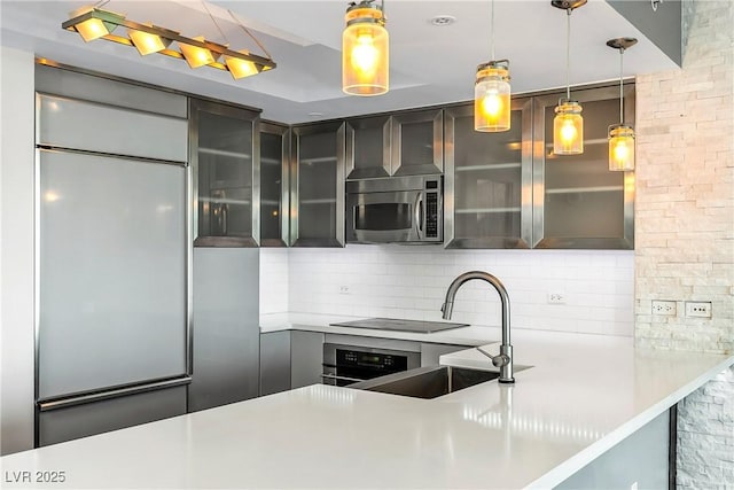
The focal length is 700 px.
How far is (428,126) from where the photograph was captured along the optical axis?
4.55 metres

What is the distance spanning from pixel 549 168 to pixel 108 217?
8.11ft

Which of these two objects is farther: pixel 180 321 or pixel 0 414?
pixel 180 321

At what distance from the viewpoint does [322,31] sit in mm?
2783

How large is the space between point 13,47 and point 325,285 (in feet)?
9.52

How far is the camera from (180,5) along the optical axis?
3154 millimetres

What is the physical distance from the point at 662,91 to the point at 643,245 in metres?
0.80

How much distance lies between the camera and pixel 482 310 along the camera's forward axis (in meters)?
4.70

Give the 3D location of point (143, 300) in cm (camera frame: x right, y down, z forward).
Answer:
(-122, 30, 382)

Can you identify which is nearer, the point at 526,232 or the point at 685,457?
the point at 685,457

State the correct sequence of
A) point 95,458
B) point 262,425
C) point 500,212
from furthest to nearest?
point 500,212
point 262,425
point 95,458

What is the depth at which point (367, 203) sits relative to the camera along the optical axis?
4.81m

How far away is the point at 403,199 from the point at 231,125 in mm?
1218

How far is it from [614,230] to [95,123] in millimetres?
2831

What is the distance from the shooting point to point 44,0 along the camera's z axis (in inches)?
114

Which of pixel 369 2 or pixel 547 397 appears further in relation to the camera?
pixel 547 397

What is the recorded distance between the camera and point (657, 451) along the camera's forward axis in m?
3.25

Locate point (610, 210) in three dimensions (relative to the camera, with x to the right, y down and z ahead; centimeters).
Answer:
(135, -19, 386)

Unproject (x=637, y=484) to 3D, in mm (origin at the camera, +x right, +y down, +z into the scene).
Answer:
(1114, 989, 2867)

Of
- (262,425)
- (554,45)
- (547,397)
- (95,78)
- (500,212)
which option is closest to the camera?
(262,425)

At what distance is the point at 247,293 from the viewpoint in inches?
178

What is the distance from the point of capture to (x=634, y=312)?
3.70m

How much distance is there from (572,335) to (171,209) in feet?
8.17
